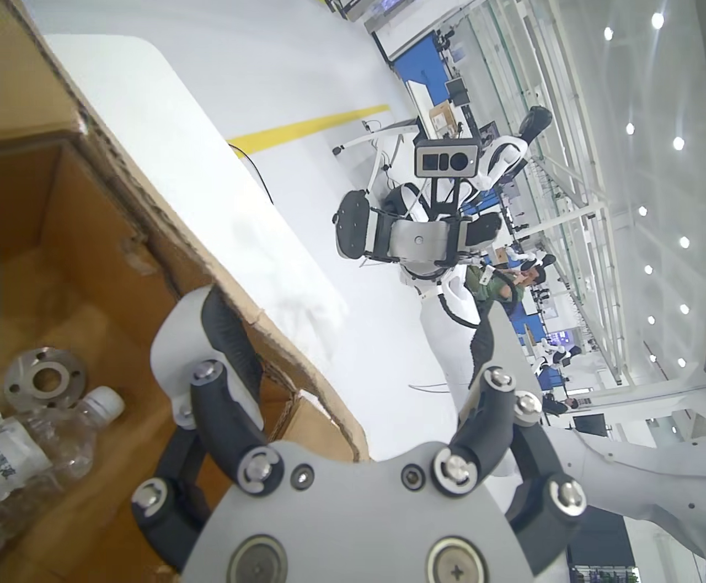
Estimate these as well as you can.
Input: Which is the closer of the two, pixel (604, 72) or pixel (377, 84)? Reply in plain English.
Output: Pixel (377, 84) is nearer the lens.
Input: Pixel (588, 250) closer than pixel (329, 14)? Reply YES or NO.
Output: NO.
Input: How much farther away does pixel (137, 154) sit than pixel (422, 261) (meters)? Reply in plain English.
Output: My estimate is 0.06 m.
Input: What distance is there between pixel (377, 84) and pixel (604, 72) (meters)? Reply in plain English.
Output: Looks like 5.45 m.
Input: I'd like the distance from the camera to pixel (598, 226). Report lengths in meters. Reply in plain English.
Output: Close to 6.17 m.
